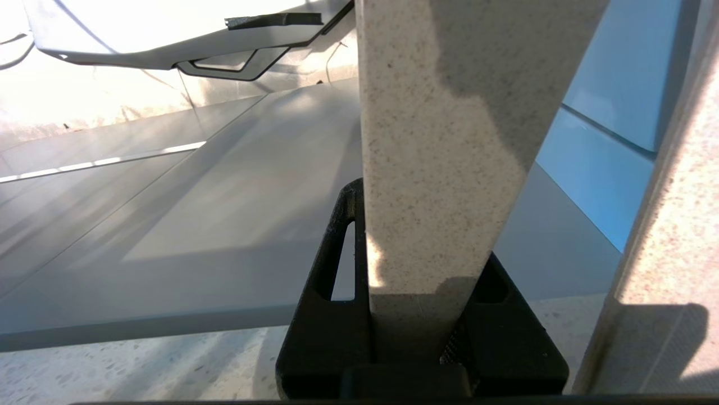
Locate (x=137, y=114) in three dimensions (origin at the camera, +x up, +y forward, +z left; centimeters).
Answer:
(20.2, 82.6, 50.6)

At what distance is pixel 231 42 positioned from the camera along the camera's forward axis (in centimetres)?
61.9

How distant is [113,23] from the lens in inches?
23.45

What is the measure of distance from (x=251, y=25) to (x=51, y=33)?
34.4 centimetres

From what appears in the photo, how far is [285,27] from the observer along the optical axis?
592 mm

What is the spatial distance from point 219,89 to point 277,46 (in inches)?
9.06

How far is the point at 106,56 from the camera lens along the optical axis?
0.639 meters

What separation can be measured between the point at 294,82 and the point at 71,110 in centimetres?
50.3

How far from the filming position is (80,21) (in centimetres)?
59.7

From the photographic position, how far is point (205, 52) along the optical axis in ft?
2.099

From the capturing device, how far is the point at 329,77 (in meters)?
0.811

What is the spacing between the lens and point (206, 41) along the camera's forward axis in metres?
0.613

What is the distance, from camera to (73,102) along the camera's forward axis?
0.806 meters

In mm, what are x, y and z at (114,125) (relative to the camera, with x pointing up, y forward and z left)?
(174, 806, 544)

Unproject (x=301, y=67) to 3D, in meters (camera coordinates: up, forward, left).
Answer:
(0.295, 0.793, 0.128)

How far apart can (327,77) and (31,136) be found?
69.0 cm
